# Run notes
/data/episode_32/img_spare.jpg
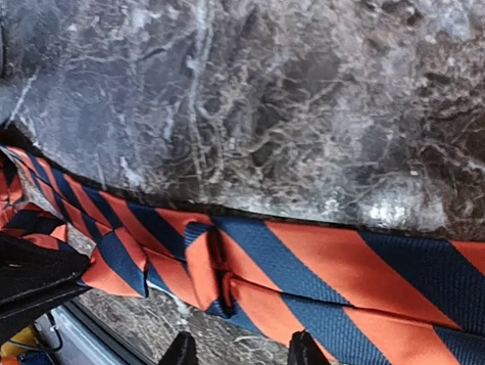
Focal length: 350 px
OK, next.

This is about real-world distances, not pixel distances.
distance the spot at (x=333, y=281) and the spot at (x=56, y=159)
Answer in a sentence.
A string stretched from the spot at (x=333, y=281) to the spot at (x=56, y=159) would measure 0.229 meters.
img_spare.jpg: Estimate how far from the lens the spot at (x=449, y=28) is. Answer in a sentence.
The spot at (x=449, y=28) lies at roughly 0.069 meters from the camera.
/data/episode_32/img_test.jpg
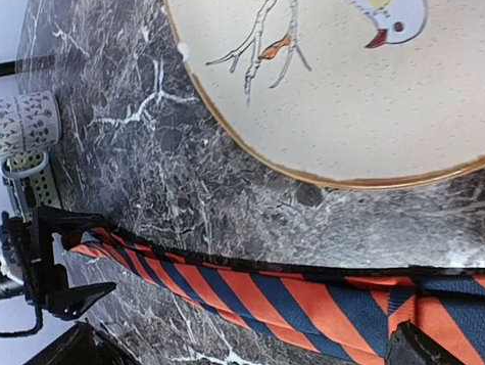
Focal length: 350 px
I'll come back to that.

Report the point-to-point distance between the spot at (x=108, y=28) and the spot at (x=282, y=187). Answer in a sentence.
The actual distance between the spot at (x=108, y=28) and the spot at (x=282, y=187) is close to 0.229 meters.
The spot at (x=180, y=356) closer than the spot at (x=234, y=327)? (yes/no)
no
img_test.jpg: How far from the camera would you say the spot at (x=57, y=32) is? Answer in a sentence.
The camera is separated from the spot at (x=57, y=32) by 0.405 meters.
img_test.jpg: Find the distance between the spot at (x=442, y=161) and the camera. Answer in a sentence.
Along the camera's viewing axis, the spot at (x=442, y=161) is 0.090 meters out.
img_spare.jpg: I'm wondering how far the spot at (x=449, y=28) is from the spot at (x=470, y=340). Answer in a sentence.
distance from the spot at (x=470, y=340) to the spot at (x=449, y=28) is roughly 0.089 meters
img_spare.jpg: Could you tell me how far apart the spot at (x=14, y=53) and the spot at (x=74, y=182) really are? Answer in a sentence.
The spot at (x=74, y=182) lies at a distance from the spot at (x=14, y=53) of about 0.153 meters.
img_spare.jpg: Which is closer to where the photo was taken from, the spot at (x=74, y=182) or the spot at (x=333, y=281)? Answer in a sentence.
The spot at (x=74, y=182) and the spot at (x=333, y=281) differ in depth, and the closer of them is the spot at (x=333, y=281).
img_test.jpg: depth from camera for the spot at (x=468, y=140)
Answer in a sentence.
The distance from the camera to the spot at (x=468, y=140) is 0.084 meters.
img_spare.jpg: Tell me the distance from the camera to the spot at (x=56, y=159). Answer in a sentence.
The distance from the camera to the spot at (x=56, y=159) is 0.249 meters.
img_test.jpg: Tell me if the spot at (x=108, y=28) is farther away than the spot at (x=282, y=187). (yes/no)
yes
